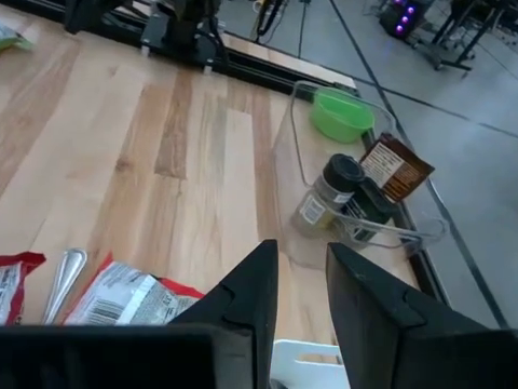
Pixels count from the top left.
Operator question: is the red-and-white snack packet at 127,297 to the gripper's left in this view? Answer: yes
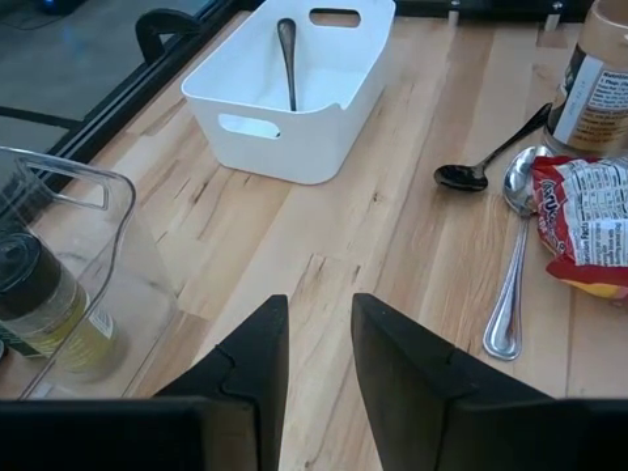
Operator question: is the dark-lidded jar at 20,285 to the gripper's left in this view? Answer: yes
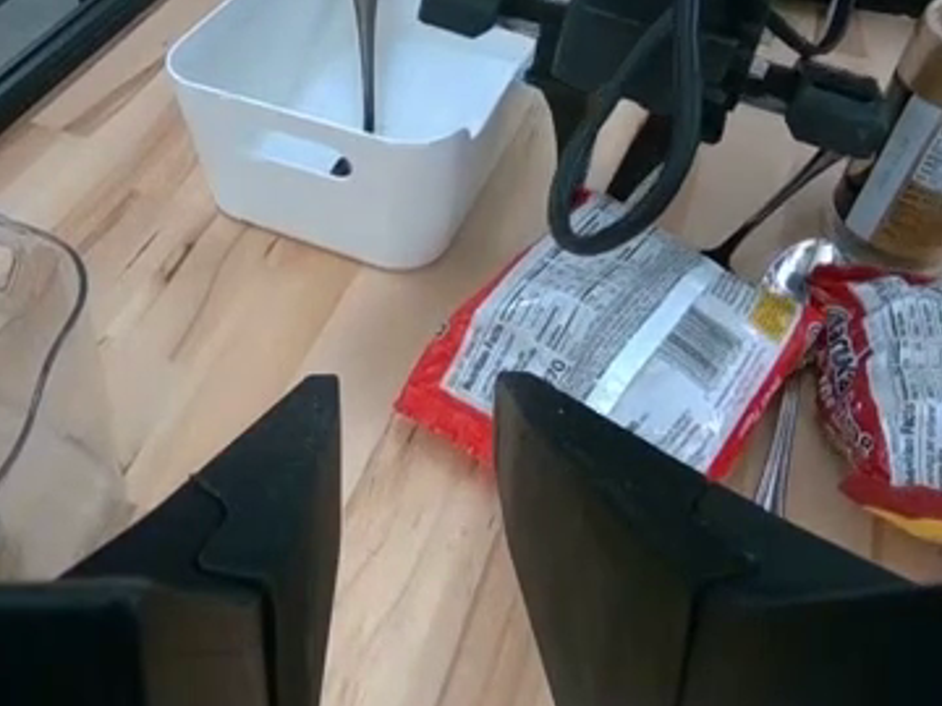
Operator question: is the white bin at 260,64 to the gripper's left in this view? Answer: yes
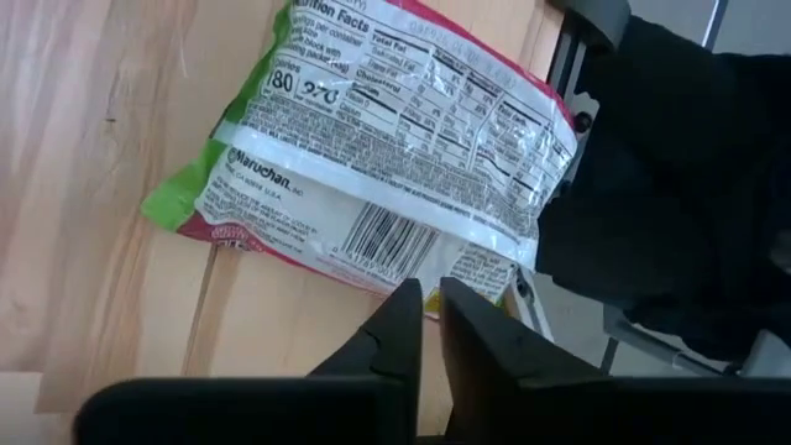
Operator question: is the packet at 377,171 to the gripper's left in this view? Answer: yes
